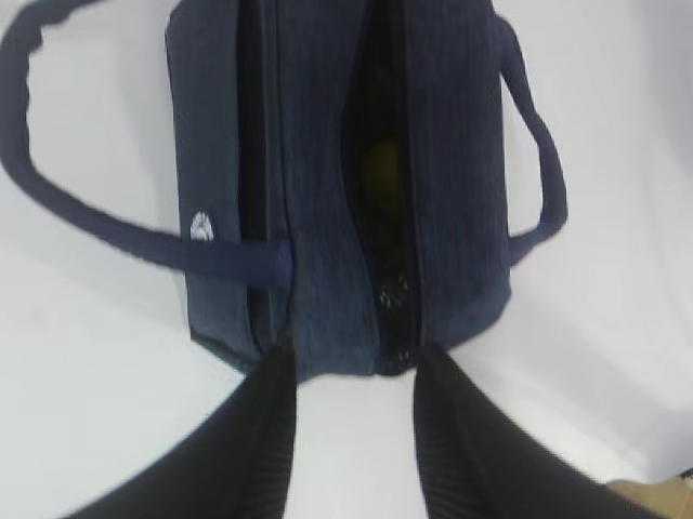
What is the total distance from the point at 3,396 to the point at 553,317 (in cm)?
42.1

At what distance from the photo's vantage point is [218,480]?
0.07 metres

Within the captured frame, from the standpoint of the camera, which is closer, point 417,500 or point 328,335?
point 328,335

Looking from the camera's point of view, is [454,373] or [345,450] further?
[345,450]

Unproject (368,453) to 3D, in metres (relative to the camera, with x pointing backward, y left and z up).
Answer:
(-0.413, -0.017, -0.164)

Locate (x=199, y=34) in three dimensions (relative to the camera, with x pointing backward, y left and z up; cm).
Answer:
(-26.1, 7.2, 10.1)

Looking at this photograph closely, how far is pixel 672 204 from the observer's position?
52.1cm

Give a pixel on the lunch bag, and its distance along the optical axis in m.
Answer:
(326, 162), 0.219 m

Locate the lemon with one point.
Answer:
(381,167)

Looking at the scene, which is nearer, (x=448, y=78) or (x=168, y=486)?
(x=168, y=486)

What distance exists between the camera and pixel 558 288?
1.560 ft

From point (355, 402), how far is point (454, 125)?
0.828 feet

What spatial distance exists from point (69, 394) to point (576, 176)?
436 millimetres

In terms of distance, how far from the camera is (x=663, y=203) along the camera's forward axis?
51.6 centimetres

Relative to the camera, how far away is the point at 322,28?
0.715 feet

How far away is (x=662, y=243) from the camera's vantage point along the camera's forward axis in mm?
517

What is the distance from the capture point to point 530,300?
0.47m

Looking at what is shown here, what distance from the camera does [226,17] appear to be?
0.781 ft

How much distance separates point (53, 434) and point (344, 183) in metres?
0.26
